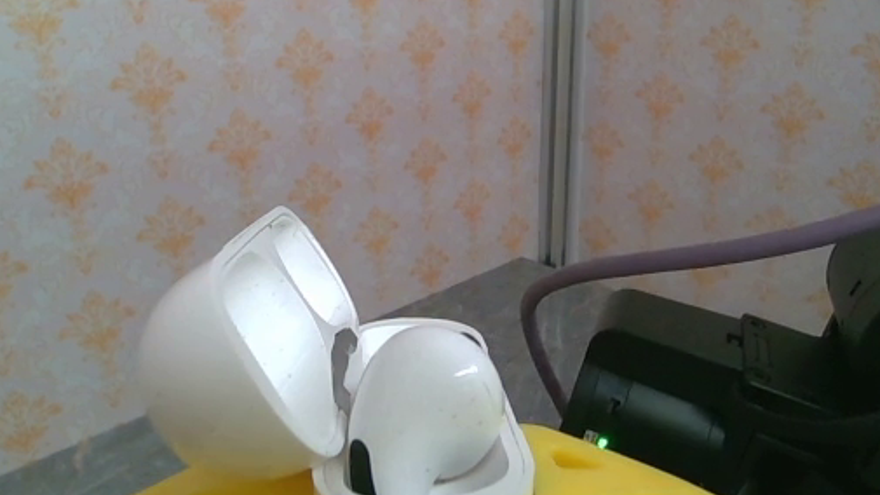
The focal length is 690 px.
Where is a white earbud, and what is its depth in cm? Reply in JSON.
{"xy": [427, 415], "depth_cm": 6.7}
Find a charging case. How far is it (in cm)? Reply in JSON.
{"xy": [241, 333], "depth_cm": 6.1}
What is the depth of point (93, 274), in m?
0.542
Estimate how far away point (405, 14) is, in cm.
68.6
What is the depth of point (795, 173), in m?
0.671
